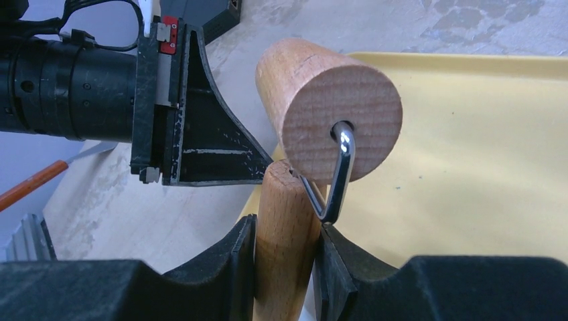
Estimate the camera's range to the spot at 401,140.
191 mm.
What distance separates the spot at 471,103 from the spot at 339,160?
149 mm.
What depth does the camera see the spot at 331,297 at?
80 mm.
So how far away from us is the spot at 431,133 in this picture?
181 mm.
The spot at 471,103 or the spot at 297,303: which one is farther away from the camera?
The spot at 471,103.
